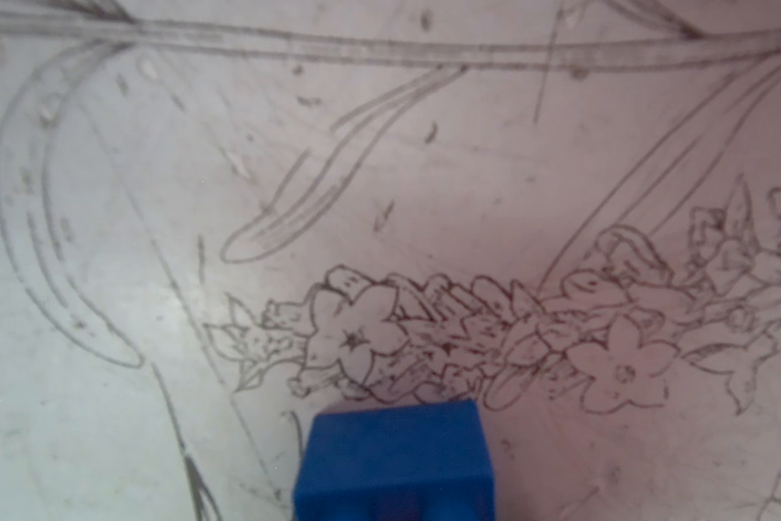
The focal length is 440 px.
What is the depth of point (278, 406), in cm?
8.3
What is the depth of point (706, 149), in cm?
7.0
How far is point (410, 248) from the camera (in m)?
0.074
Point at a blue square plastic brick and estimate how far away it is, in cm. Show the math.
Position in the image: (377, 459)
Edge pixels: (294, 502), (493, 483)
Apparent span = sqrt((493 - 294)^2 + (502 - 483)^2) = 200 px
Physical span: about 3.2 cm
Distance from the camera = focal length * physical span / apparent span = 440 * 3.2 / 200 = 7.0 cm
